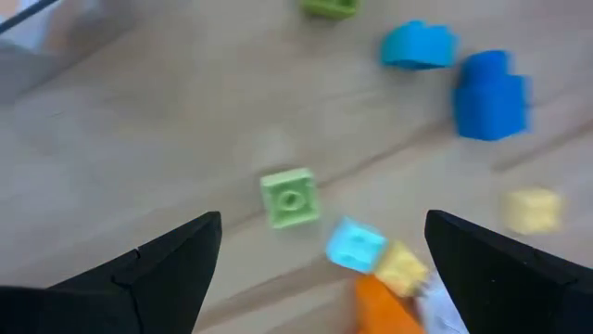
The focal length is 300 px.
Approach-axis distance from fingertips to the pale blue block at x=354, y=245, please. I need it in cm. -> about 9.0cm
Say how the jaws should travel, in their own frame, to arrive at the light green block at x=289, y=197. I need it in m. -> left 0.017m, down 0.030m and forward 0.085m
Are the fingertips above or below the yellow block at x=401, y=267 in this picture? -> above
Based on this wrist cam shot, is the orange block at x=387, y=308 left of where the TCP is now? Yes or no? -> no
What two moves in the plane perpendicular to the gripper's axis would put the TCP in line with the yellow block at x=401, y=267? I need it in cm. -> right 6.9cm and down 9.5cm
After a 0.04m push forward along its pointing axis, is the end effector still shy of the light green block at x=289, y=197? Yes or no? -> yes
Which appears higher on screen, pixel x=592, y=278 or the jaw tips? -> the jaw tips
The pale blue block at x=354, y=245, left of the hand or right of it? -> right
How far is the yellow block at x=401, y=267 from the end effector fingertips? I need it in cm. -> about 15.1cm
